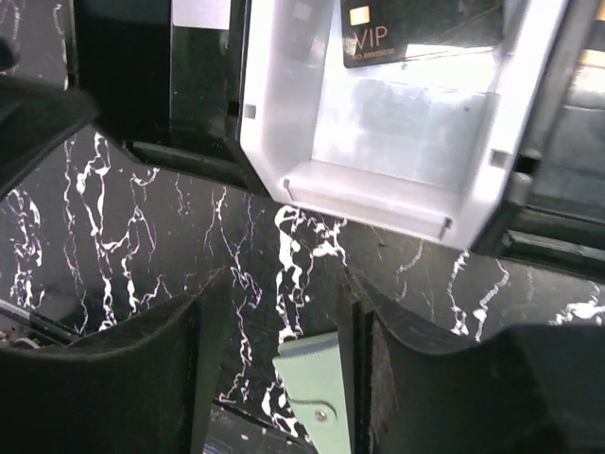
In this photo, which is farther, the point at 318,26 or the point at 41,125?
the point at 318,26

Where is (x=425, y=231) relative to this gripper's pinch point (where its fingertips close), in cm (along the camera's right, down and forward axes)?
(7.4, -1.6, 5.2)

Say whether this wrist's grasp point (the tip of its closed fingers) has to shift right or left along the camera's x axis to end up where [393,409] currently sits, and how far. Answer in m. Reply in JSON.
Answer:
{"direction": "right", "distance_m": 0.023}

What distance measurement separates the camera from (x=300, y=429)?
33.6cm

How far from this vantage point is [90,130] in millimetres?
328

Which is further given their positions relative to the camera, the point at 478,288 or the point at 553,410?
the point at 478,288

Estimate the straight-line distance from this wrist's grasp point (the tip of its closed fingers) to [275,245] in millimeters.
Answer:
140

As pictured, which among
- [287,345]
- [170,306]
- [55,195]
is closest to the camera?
[170,306]

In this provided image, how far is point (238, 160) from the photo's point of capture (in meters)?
0.20

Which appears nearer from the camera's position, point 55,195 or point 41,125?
point 41,125

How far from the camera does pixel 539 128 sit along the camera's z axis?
136 millimetres

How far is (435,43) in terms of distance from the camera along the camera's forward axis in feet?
0.68

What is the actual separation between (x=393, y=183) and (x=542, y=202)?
84 millimetres

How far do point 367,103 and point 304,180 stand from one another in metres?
0.07

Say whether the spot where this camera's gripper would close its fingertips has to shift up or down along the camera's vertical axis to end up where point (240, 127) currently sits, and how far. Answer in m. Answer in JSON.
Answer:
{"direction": "up", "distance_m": 0.068}

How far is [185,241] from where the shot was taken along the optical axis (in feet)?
1.06

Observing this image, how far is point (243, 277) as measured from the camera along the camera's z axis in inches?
12.18

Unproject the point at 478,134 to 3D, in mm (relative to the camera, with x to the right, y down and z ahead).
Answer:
(101, -55, 212)

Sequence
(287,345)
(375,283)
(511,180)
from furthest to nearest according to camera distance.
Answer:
1. (287,345)
2. (375,283)
3. (511,180)

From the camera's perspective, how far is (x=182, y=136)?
26.9 cm

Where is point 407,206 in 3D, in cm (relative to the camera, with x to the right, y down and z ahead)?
(5.5, -1.3, 19.7)

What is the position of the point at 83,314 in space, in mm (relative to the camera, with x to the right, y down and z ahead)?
(-246, 94, 413)

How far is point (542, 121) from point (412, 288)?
0.14 metres

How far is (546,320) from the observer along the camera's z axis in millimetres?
228

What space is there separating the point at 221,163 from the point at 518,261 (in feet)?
0.58

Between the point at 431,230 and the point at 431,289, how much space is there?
0.225 feet
